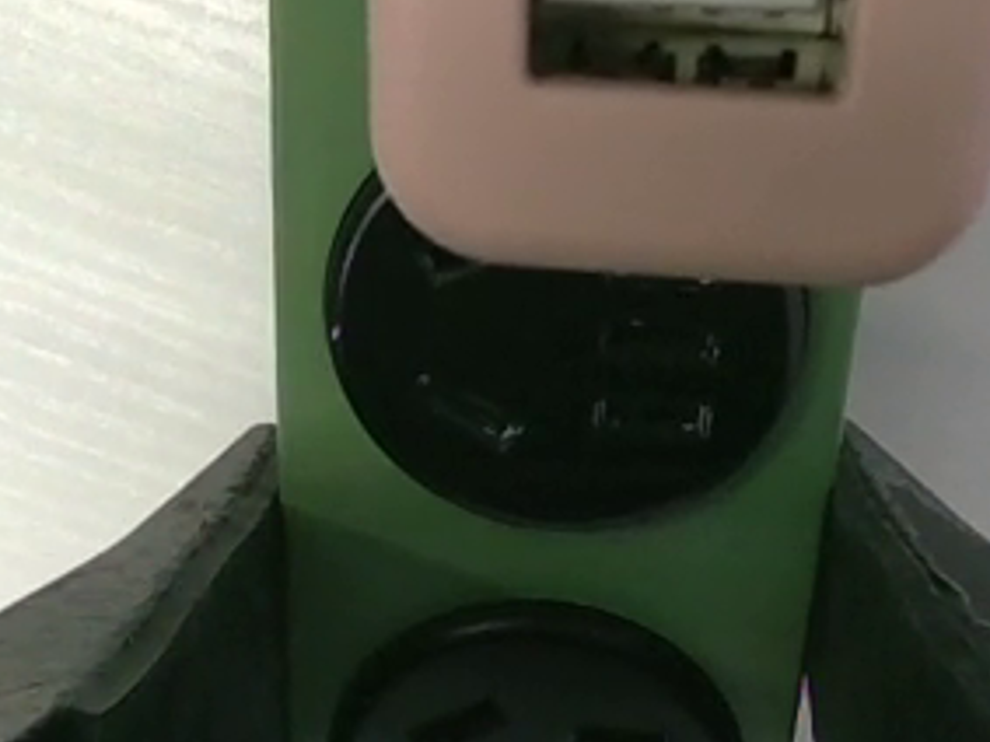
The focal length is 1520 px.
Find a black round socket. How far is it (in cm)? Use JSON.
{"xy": [568, 397], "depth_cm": 11.4}
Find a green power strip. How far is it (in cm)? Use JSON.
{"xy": [404, 554], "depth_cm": 12.3}
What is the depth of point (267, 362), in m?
0.16
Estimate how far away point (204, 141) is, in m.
0.15
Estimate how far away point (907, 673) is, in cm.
9.3
